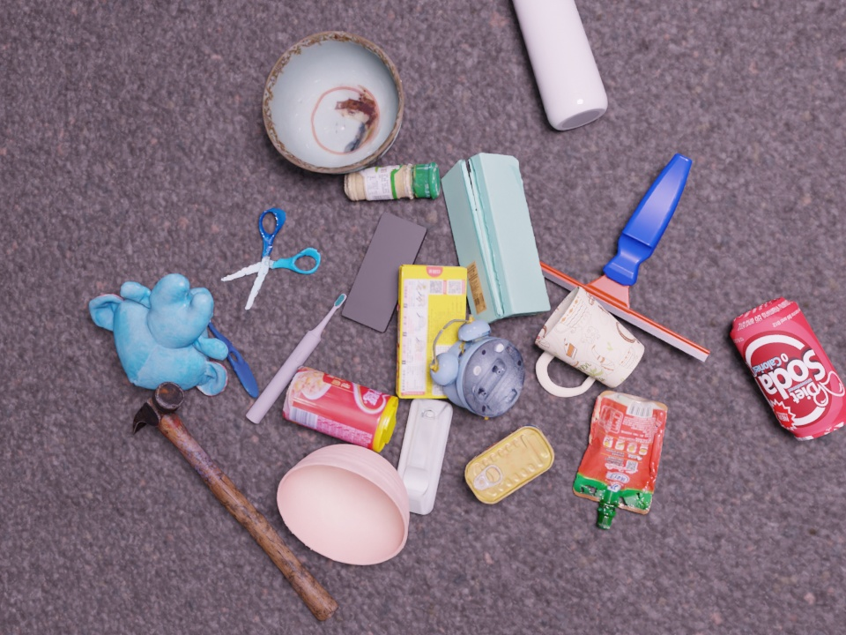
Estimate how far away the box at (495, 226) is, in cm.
92.8
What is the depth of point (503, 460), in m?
0.883
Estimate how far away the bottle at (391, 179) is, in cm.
94.9
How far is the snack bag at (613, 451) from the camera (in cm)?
90.7
